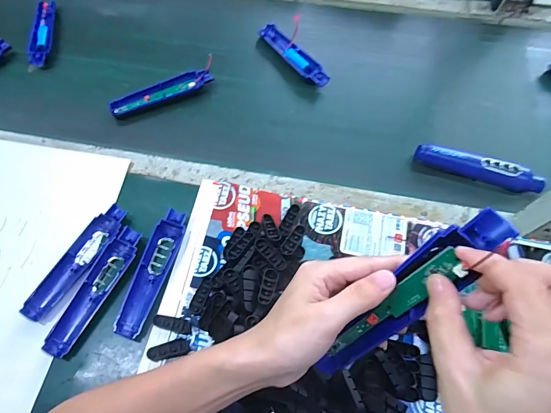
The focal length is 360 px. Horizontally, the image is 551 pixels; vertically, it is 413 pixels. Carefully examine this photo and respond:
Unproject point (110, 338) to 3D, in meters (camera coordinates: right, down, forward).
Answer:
(-0.198, 0.158, 0.403)

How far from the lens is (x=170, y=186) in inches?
20.37

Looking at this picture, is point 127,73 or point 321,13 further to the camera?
point 321,13

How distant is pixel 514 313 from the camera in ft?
0.697

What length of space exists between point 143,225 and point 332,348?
31.8 cm

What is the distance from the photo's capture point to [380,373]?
1.259ft

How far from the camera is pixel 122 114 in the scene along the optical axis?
1.877 feet

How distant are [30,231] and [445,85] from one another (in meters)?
0.705

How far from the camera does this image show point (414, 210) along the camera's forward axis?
0.523 m

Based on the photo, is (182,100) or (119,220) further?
(182,100)

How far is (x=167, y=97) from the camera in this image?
592 millimetres

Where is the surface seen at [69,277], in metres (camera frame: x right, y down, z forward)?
(-0.263, 0.091, 0.430)

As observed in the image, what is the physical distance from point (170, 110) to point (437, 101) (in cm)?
45.3

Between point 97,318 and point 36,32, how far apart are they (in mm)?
557

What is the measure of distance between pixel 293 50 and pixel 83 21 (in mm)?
419

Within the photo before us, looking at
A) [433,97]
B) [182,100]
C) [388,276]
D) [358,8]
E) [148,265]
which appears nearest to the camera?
[388,276]

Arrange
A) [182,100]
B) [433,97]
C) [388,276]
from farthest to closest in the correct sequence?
1. [433,97]
2. [182,100]
3. [388,276]

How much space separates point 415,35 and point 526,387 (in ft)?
2.231

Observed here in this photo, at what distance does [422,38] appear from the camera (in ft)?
2.383

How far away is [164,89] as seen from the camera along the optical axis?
0.595 metres

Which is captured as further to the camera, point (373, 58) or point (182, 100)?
point (373, 58)

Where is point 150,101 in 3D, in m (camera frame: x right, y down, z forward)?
(-0.207, -0.169, 0.589)

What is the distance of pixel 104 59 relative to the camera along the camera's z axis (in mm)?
653
